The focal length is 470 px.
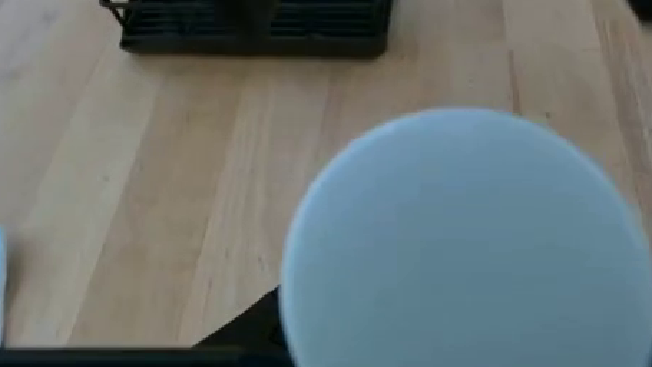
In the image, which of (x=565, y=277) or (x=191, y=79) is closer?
(x=565, y=277)

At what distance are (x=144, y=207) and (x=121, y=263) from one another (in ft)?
0.091

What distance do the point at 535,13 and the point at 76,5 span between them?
0.286 metres

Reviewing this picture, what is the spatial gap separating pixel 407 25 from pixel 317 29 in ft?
0.173

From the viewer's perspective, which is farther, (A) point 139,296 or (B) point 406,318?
(A) point 139,296

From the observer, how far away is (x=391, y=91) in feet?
0.769

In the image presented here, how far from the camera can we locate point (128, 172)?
0.236 m

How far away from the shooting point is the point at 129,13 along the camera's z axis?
0.886 feet

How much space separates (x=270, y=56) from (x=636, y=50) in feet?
0.630

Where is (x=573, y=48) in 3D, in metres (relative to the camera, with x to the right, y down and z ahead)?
(0.128, -0.070, 0.229)

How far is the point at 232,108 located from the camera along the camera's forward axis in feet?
0.804

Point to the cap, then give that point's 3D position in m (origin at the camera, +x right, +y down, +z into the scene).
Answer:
(469, 263), at (0.015, 0.008, 0.047)

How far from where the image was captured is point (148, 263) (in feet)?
0.692

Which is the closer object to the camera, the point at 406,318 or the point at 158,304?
the point at 406,318

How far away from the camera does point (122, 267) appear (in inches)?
8.36

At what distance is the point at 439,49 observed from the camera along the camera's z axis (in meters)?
0.243

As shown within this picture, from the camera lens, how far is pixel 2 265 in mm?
215

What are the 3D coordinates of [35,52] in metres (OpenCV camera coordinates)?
(-0.178, -0.081, 0.291)
